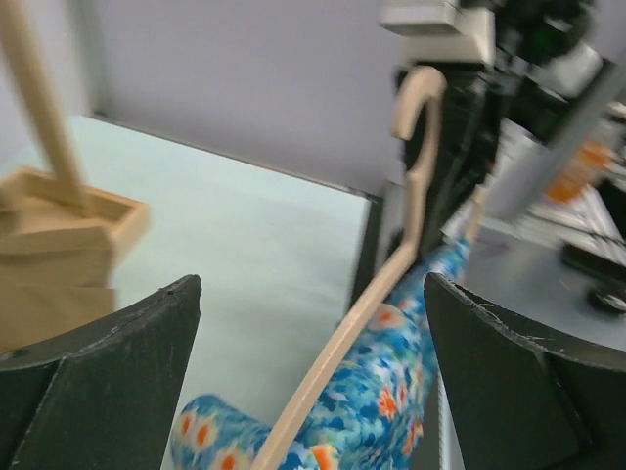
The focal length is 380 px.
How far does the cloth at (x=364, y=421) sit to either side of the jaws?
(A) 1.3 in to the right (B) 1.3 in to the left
A
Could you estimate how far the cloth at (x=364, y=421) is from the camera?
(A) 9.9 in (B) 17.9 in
A
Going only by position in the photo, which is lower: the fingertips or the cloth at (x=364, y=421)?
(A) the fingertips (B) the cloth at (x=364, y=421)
B
